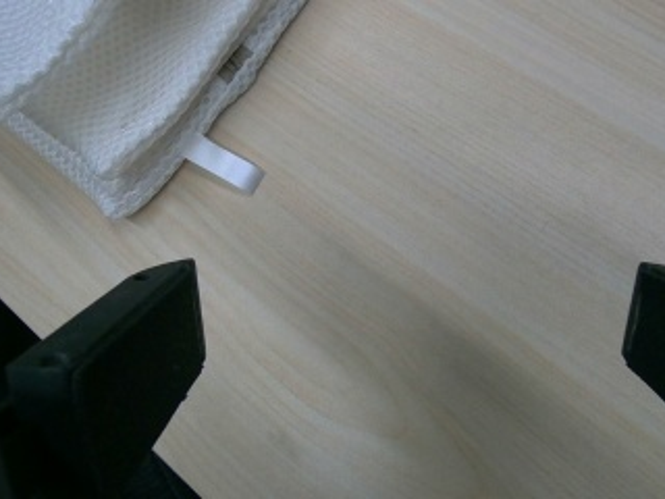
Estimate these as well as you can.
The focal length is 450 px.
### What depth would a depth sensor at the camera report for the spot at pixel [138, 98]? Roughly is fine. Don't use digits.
seventeen centimetres

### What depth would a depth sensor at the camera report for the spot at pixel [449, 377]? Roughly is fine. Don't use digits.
fifteen centimetres

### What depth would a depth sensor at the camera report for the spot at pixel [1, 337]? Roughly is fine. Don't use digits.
twenty-one centimetres

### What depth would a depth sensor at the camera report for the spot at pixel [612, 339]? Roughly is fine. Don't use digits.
fourteen centimetres

